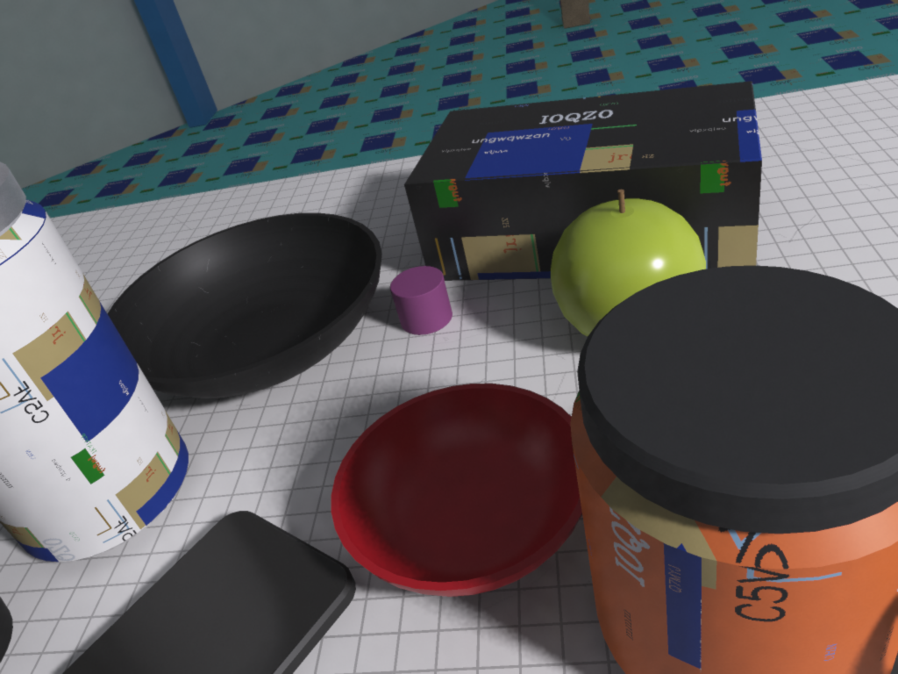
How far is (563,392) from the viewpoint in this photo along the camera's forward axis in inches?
13.00

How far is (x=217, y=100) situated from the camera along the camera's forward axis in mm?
3216

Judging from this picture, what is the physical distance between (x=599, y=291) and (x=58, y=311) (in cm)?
20.8

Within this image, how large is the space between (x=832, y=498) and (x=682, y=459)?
0.028 meters

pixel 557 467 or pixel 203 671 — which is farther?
pixel 557 467

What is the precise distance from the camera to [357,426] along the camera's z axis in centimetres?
34.1

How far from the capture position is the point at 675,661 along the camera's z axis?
7.46 inches

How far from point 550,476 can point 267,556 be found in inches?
4.42

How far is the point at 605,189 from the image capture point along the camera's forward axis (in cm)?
36.0

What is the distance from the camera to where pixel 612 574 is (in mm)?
192

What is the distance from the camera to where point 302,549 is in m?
0.280

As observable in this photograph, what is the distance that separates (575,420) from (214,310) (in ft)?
0.973

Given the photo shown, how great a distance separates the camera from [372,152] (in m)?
2.510

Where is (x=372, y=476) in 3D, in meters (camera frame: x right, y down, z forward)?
(-0.030, 0.055, 0.292)

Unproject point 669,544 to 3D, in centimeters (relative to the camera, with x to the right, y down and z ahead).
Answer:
(4.8, 4.5, 16.1)

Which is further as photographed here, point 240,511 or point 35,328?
point 240,511

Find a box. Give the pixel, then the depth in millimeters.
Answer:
[578, 161], 365 millimeters

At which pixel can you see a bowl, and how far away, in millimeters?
[459, 490], 293 millimeters

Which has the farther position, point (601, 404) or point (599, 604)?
point (599, 604)
